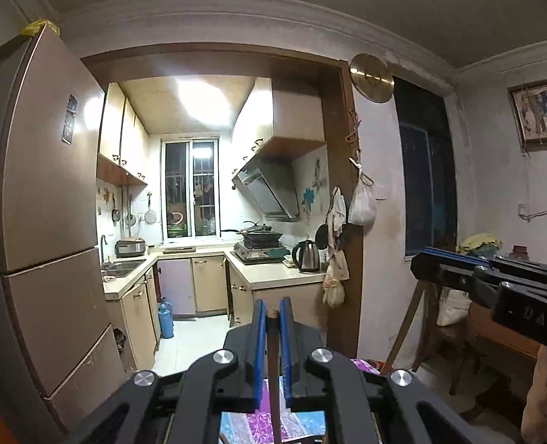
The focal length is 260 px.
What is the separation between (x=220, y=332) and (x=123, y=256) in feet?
4.55

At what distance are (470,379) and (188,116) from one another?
358.9 centimetres

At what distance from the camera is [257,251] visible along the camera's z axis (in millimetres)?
2049

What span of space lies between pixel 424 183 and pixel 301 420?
1.73 m

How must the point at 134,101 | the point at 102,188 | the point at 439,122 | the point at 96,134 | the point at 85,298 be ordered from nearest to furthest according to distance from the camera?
the point at 85,298 → the point at 96,134 → the point at 439,122 → the point at 134,101 → the point at 102,188

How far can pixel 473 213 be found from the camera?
1.73m

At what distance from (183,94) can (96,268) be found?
183.0cm

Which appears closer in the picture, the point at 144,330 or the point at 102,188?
the point at 144,330

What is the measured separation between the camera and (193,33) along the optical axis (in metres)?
1.06

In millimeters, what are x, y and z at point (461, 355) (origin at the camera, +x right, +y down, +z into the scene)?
(1200, 804, 1114)

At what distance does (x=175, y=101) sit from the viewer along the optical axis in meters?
2.16

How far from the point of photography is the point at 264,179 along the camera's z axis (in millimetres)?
2093

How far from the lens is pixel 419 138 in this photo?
1617mm

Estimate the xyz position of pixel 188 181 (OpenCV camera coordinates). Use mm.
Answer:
(-1132, -557, 3252)

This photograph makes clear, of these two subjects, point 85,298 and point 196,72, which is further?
point 196,72

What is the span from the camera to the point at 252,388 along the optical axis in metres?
0.07

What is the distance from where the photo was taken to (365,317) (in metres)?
1.37

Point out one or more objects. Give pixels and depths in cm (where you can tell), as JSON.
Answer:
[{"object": "chair", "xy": [438, 336], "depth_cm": 135.9}, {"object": "striped floral cloth", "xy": [255, 423], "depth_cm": 44.0}, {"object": "brown wooden chopstick", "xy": [274, 390]}]
